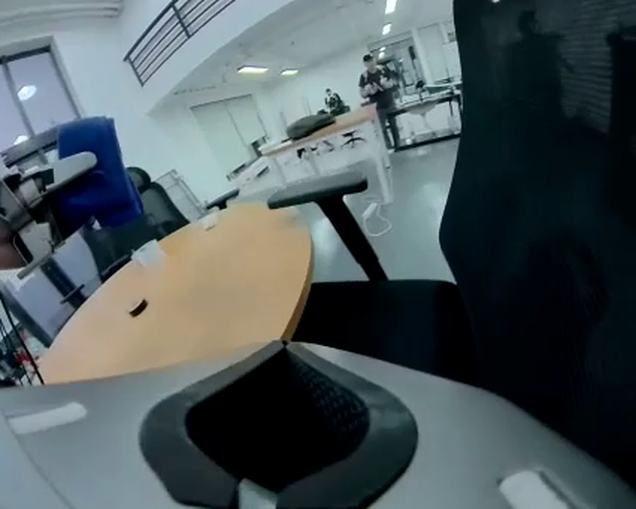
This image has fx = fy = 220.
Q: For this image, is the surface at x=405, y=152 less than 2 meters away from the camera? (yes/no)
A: No
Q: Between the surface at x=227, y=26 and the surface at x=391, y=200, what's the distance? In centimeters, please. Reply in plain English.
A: Straight-line distance, the surface at x=227, y=26 to the surface at x=391, y=200: 330.9 centimeters.
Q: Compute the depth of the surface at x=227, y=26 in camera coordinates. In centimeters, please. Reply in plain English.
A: The distance between the lens and the surface at x=227, y=26 is 209.3 centimeters.
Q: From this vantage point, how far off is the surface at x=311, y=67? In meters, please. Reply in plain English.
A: The surface at x=311, y=67 sits 5.867 meters from the camera.
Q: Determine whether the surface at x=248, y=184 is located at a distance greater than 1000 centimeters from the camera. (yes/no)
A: No
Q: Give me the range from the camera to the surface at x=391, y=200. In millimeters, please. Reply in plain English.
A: The surface at x=391, y=200 appears at a camera distance of 1952 millimeters.
